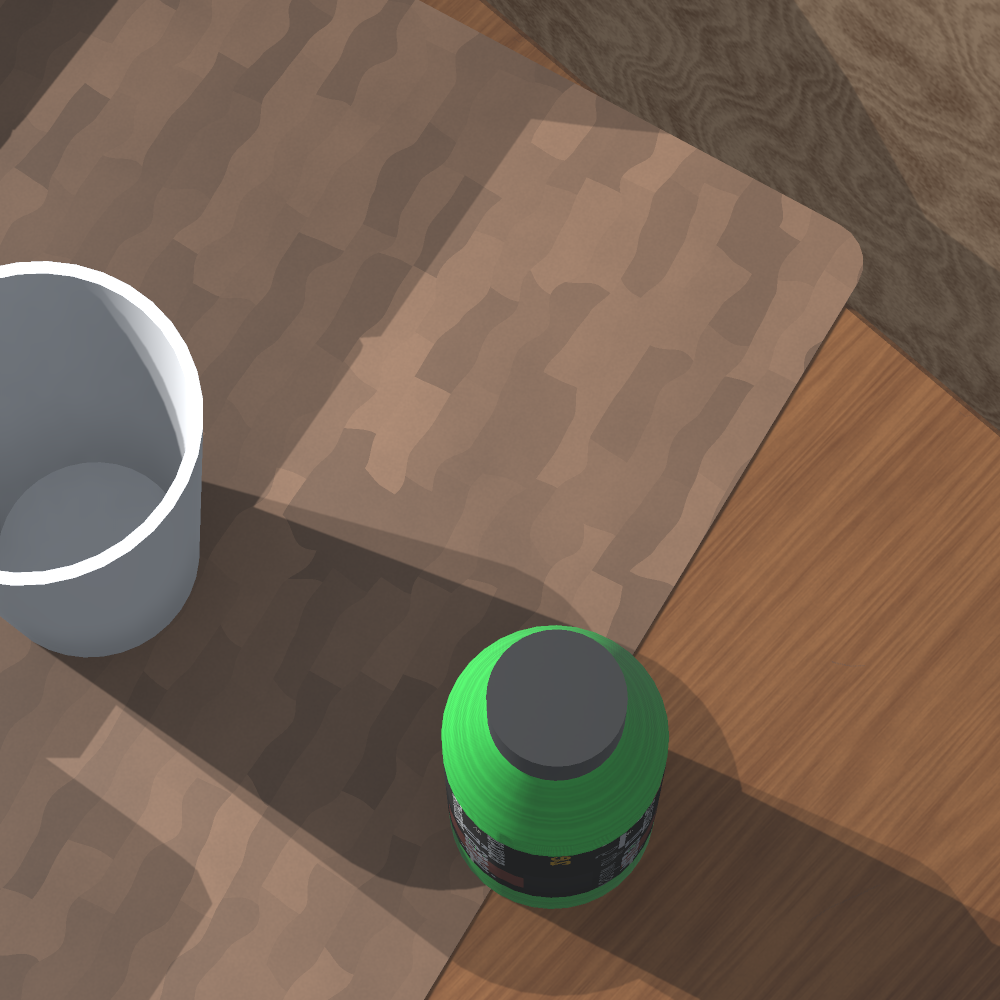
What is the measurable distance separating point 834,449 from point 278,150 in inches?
6.62

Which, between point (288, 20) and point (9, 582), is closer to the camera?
point (9, 582)

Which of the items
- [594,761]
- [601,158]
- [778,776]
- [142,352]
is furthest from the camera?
[601,158]

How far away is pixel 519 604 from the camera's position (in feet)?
2.36

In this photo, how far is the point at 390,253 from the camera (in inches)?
29.59

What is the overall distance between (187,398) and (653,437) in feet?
0.48

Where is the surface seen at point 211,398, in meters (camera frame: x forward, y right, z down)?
(0.739, -0.075, -0.026)

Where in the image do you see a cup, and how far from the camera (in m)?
[94,461], 0.728 m

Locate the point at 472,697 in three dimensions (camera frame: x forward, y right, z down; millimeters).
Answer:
(626, -6, 43)

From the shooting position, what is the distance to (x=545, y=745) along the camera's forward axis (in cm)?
60.0

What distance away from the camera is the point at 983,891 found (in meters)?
0.70

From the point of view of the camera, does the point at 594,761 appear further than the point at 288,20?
No

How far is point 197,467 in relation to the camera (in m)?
0.64

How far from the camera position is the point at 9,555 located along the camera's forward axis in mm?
721

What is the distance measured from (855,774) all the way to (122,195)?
0.24m

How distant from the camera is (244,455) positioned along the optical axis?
73.4cm

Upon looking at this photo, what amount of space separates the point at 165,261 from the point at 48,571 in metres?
0.15

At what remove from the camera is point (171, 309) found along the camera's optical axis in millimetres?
747
